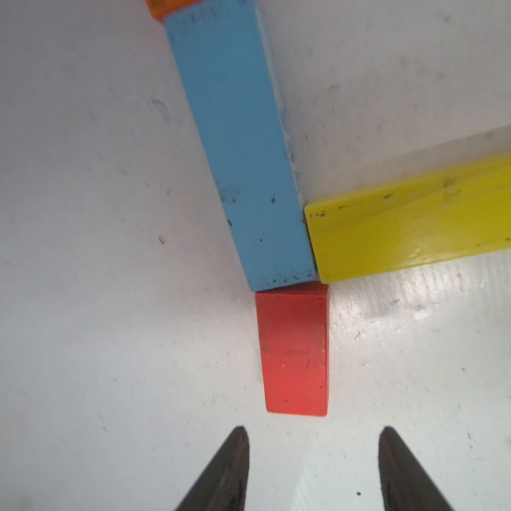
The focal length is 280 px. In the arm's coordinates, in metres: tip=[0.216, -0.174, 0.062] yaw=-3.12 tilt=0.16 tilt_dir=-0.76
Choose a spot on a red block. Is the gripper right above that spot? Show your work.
Red block: pixel (291, 309)
Spot straight below the gripper: (305, 372)
Error right in the image ≈ -0.005 m
Error up in the image ≈ 0.028 m
Image right, in the arm's axes = (cos(yaw), sin(yaw)) = (cos(-3.12), sin(-3.12)) = (-1.000, -0.022)
Image up, in the arm's axes = (-sin(yaw), cos(yaw)) = (0.022, -1.000)
Move = error right * image right + error up * image up = -0.005 * (-1.000, -0.022) + 0.028 * (0.022, -1.000) = (0.006, -0.028) m
Goal = tip + move = (0.216, -0.174) + (0.006, -0.028) = (0.222, -0.202) m
Distance to move = sqrt(0.006^2 + (-0.028)^2) = 0.029 m
Lined up (within 0.02 m)? 0.029 >= 0.02, so no
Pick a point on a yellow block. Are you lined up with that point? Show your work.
Yellow block: pixel (504, 201)
Spot straight below the gripper: (305, 372)
Error right in the image ≈ 0.062 m
Error up in the image ≈ 0.069 m
Image right, in the arm's axes = (cos(yaw), sin(yaw)) = (cos(-3.12), sin(-3.12)) = (-1.000, -0.022)
Image up, in the arm's axes = (-sin(yaw), cos(yaw)) = (0.022, -1.000)
Move = error right * image right + error up * image up = 0.062 * (-1.000, -0.022) + 0.069 * (0.022, -1.000) = (-0.060, -0.070) m
Goal = tip + move = (0.216, -0.174) + (-0.060, -0.070) = (0.156, -0.244) m
Distance to move = sqrt((-0.060)^2 + (-0.070)^2) = 0.092 m
Lined up (within 0.02 m)? 0.092 >= 0.02, so no
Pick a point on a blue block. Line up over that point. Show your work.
Blue block: pixel (214, 30)
Spot straight below the gripper: (305, 372)
Error right in the image ≈ -0.027 m
Error up in the image ≈ 0.114 m
Image right, in the arm's axes = (cos(yaw), sin(yaw)) = (cos(-3.12), sin(-3.12)) = (-1.000, -0.022)
Image up, in the arm's axes = (-sin(yaw), cos(yaw)) = (0.022, -1.000)
Move = error right * image right + error up * image up = -0.027 * (-1.000, -0.022) + 0.114 * (0.022, -1.000) = (0.030, -0.113) m
Goal = tip + move = (0.216, -0.174) + (0.030, -0.113) = (0.246, -0.287) m
Distance to move = sqrt(0.030^2 + (-0.113)^2) = 0.117 m
Lined up before moving (within 0.02 m)? 0.117 >= 0.02, so no
